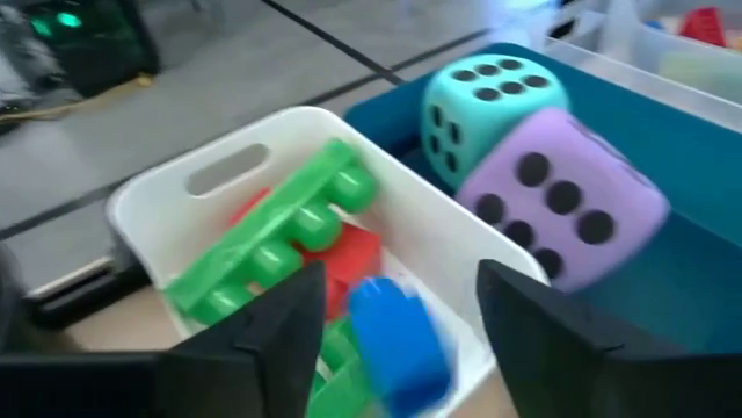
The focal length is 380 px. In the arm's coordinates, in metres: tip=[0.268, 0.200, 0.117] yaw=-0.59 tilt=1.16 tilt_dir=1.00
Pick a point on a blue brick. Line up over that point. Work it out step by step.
Blue brick: at (397, 338)
Where the gripper would land: (407, 348)
Error right in the image ≈ -0.003 m
Error up in the image ≈ 0.005 m
Image right, in the arm's axes = (cos(yaw), sin(yaw)) = (cos(-0.59), sin(-0.59)) = (0.831, -0.556)
Image up, in the arm's axes = (-sin(yaw), cos(yaw)) = (0.556, 0.831)
Move = error right · image right + error up · image up = -0.003 · (0.831, -0.556) + 0.005 · (0.556, 0.831) = (0.000, 0.006) m
Target = tip + move = (0.268, 0.200) + (0.000, 0.006) = (0.268, 0.206) m
Length of the move = √(0.000² + 0.006²) = 0.006 m
Lined up before the move (within 0.02 m)? 0.006 < 0.02, so yes
